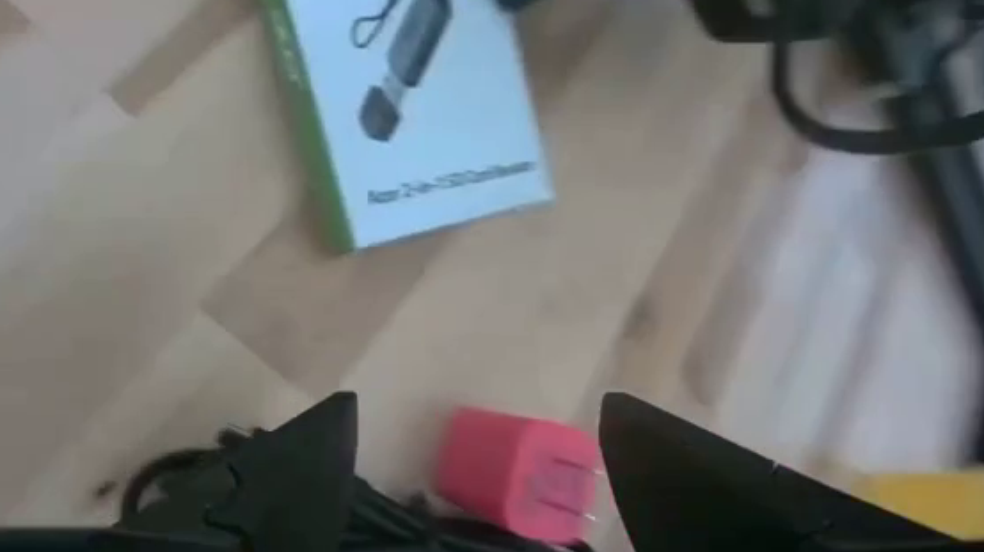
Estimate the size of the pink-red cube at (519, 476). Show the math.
True size ≈ 5.0 cm
Opposite edges: (436, 461), (593, 490)
Size in pixels = √((593 - 436)² + (490 - 461)²) = 160 px
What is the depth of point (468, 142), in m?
0.18
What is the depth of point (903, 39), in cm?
34.4
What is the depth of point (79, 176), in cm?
13.7
